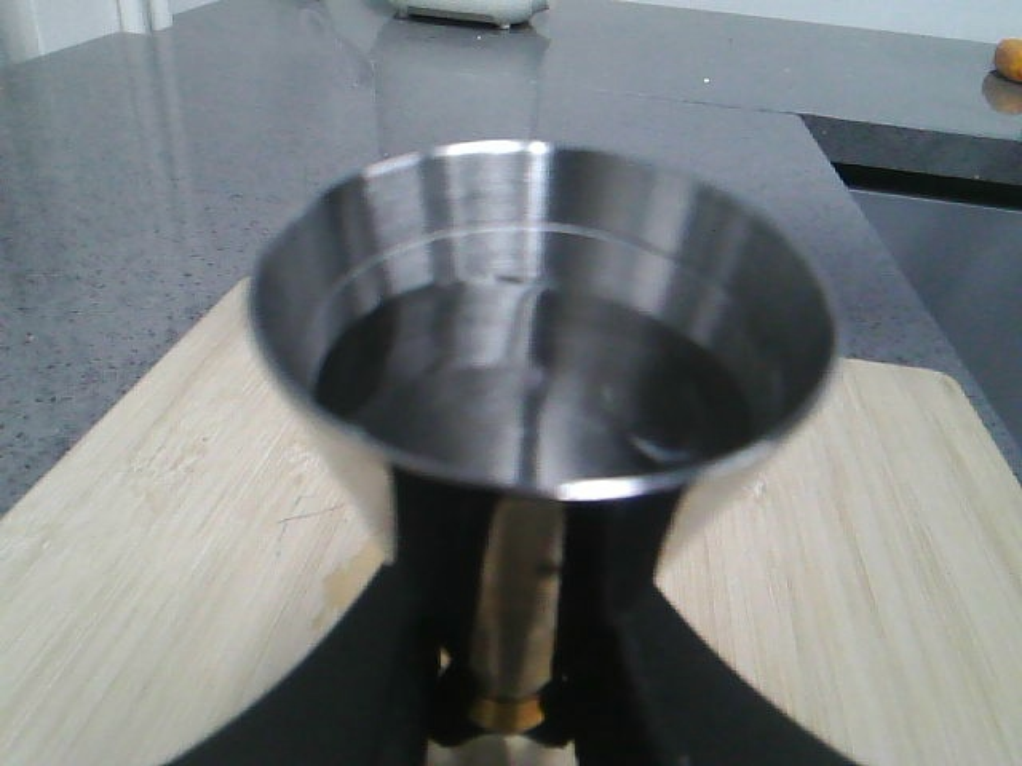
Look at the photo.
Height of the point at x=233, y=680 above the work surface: 2.0 cm
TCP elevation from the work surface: 8.1 cm
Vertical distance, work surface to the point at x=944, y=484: 1.9 cm
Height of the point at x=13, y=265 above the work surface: 0.0 cm
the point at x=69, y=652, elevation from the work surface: 2.0 cm
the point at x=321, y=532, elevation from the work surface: 2.0 cm
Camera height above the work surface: 17.0 cm
